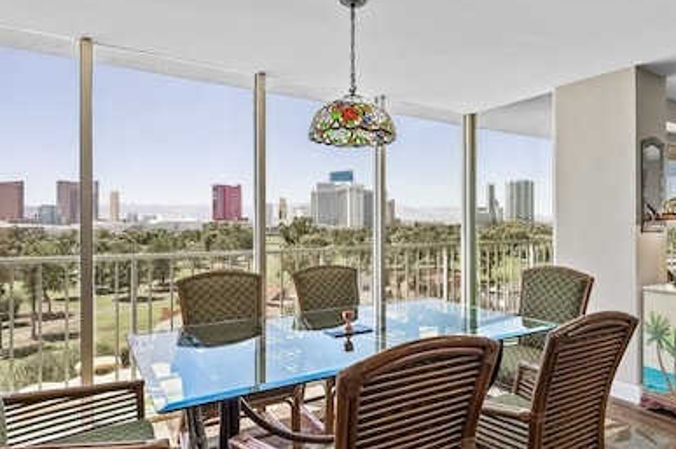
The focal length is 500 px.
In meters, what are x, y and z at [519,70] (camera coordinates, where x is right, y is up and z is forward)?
(1.35, 1.14, 3.56)

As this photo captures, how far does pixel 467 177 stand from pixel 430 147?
48 centimetres

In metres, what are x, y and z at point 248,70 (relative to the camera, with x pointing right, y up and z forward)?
(-0.64, 1.13, 3.68)

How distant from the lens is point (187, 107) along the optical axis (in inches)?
151

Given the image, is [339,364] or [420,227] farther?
[420,227]

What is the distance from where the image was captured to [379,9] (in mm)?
2599

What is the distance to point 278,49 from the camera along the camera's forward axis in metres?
3.22

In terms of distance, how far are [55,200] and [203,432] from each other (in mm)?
1923

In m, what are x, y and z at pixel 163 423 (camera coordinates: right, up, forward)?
(-1.18, -1.36, 3.50)

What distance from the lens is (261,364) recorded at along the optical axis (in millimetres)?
2150

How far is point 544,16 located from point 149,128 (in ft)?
8.92

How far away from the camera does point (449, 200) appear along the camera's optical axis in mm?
4887

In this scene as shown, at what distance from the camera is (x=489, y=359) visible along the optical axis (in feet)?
4.27

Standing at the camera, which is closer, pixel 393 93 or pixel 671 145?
pixel 393 93

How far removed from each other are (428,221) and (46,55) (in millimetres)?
3303

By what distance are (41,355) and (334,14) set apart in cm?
296

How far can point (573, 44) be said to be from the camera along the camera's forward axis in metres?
3.00

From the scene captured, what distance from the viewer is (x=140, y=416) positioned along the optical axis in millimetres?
2227

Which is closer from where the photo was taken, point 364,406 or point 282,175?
point 364,406

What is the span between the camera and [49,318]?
353cm

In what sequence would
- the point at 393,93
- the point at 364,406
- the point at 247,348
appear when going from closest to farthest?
the point at 364,406, the point at 247,348, the point at 393,93

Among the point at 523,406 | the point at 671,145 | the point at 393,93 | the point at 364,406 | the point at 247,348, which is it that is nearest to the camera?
the point at 364,406

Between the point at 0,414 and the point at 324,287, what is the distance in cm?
191
